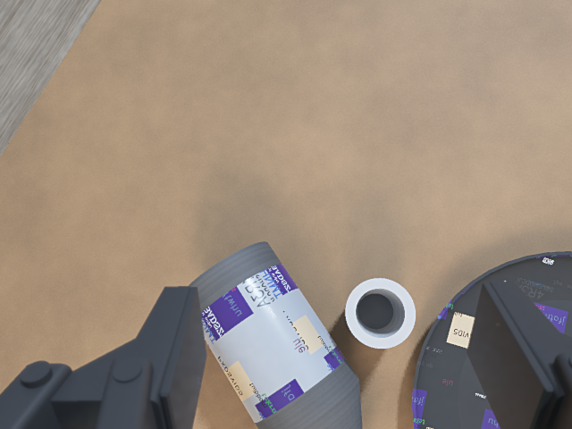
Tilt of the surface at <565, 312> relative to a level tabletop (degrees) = 0
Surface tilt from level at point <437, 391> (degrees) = 21
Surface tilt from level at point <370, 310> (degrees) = 0
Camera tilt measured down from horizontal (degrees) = 77
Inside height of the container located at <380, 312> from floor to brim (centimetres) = 5
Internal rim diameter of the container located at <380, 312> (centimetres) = 2
